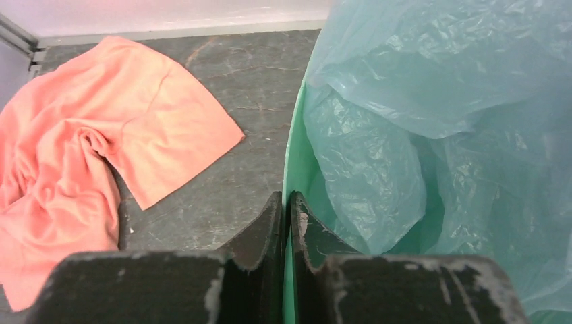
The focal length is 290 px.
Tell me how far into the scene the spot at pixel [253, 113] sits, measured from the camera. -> 43.5cm
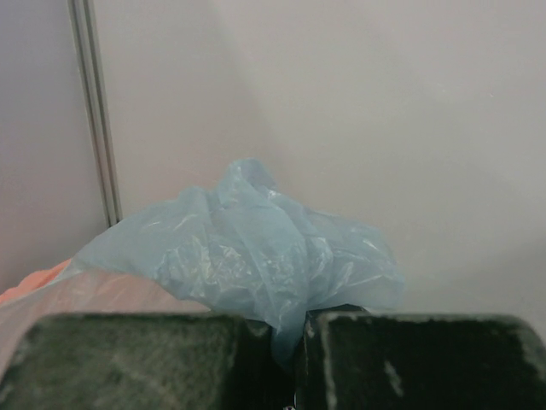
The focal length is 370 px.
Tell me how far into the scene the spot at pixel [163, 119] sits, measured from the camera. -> 73.9cm
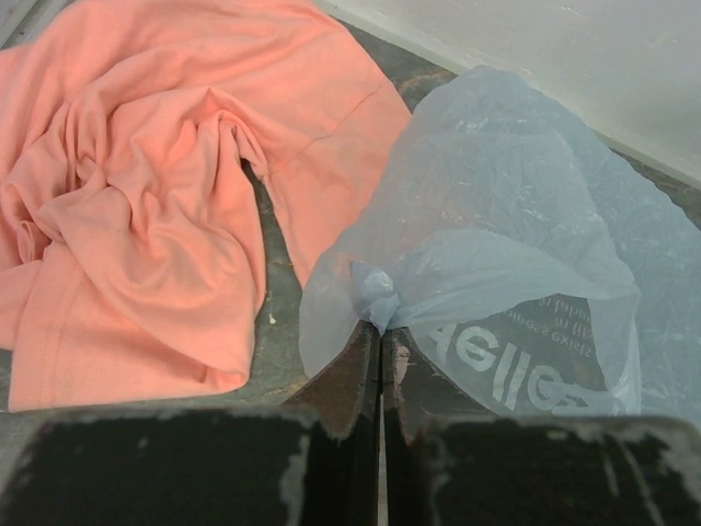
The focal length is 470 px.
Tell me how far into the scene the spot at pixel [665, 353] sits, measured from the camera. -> 30.5cm
